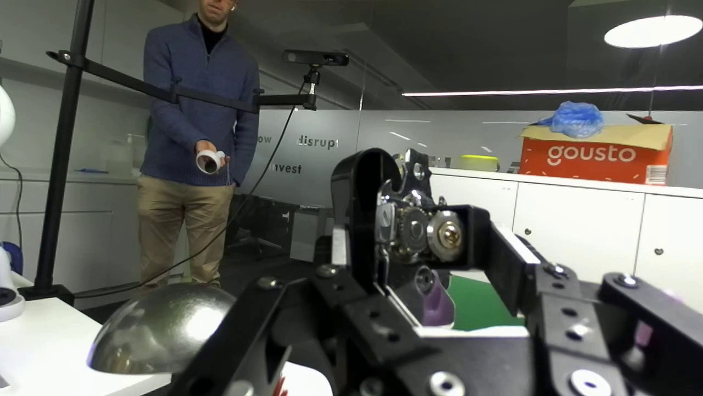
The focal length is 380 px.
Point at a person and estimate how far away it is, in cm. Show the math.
Location: (201, 121)
Endpoints: (147, 139), (256, 143)
Size in the image = √((256 - 147)² + (143 - 139)²) = 109 px
Real size ≈ 51.7 cm
Distance = focal length · real size / size in the image = 380 · 51.7 / 109 = 180.2 cm
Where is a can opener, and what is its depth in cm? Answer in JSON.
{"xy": [416, 229], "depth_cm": 16.2}
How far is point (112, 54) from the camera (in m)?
2.95
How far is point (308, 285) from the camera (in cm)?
11.9
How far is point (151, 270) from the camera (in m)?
1.85
